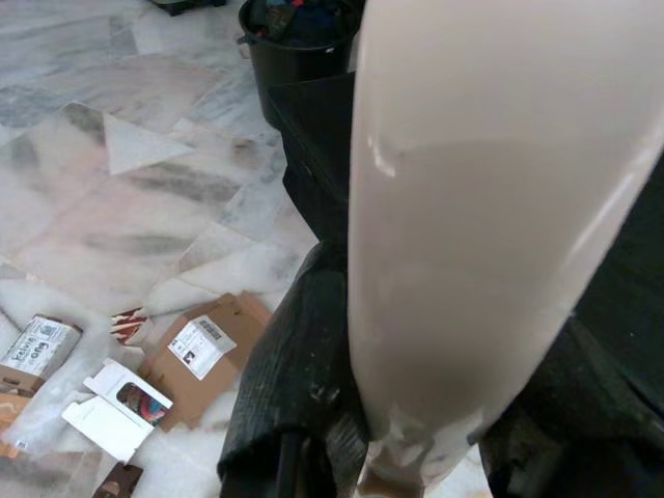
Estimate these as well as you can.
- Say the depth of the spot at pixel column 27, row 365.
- The depth is 0.727 m.
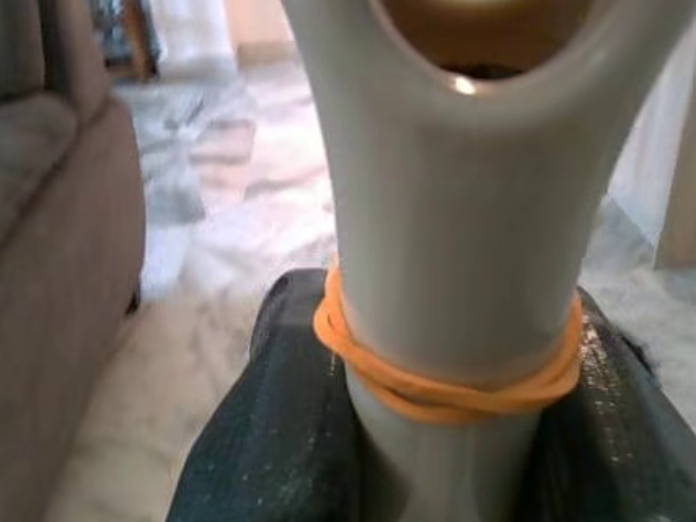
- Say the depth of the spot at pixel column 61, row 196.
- The depth is 0.975 m.
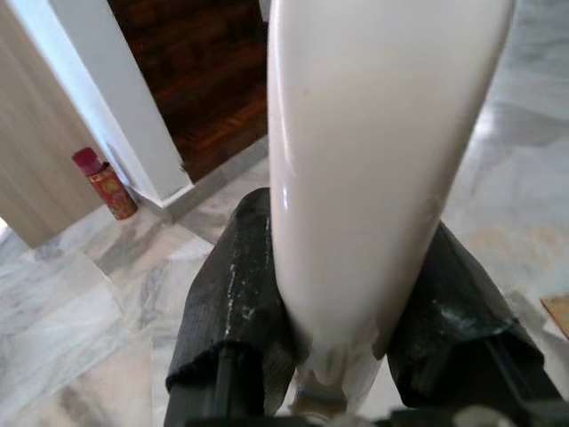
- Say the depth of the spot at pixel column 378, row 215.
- The depth is 0.075 m.
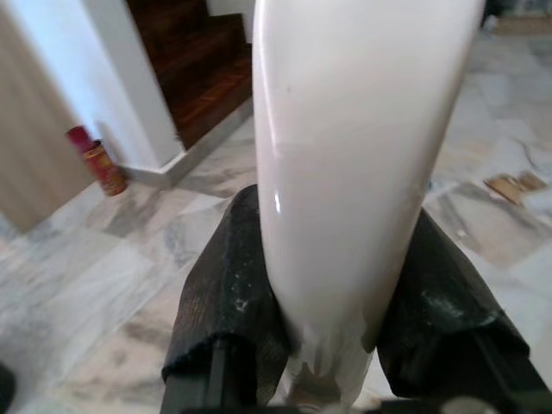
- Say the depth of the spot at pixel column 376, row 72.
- The depth is 0.071 m.
